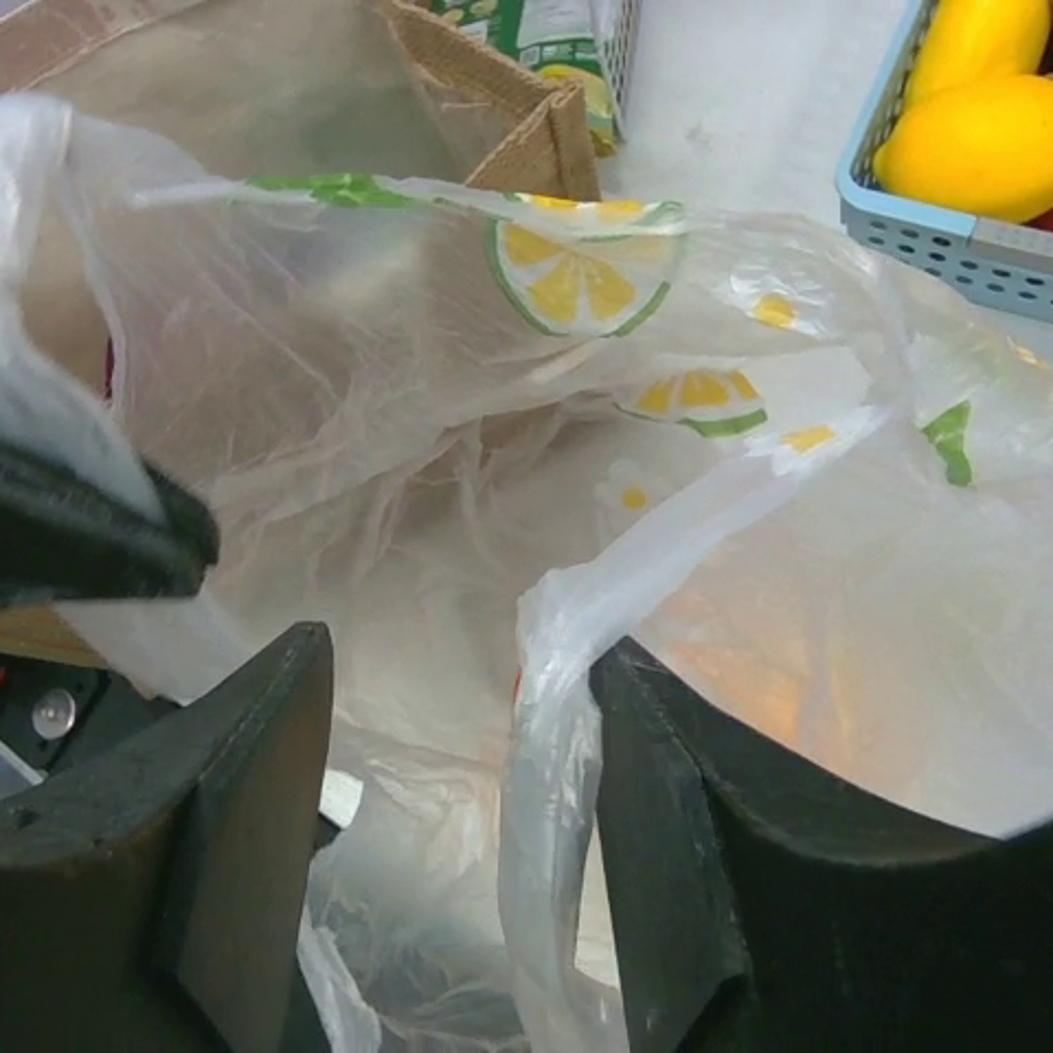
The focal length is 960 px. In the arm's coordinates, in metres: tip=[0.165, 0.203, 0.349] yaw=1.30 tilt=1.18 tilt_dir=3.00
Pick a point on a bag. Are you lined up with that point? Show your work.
Bag: pixel (549, 725)
Where the gripper would land if it went straight down: (676, 755)
Gap right in the picture: about 0.016 m (measured parallel to the ground, though from here the point appears left of the landing spot)
Gap up in the picture: about -0.013 m (measured parallel to the ground, though from here the point appears above the landing spot)
Picture right, in the arm's axes = (cos(yaw), sin(yaw)) = (cos(1.30), sin(1.30)) = (0.267, 0.964)
Picture up, in the arm's axes = (-sin(yaw), cos(yaw)) = (-0.964, 0.267)
Move = gap right * picture right + gap up * picture up = 0.016 * (0.267, 0.964) + (-0.013) * (-0.964, 0.267) = (0.017, 0.012) m
New position = tip + move = (0.165, 0.203) + (0.017, 0.012) = (0.182, 0.215) m
Distance to move = sqrt(0.017^2 + 0.012^2) = 0.021 m
Lined up (within 0.02 m)? 0.021 >= 0.02, so no
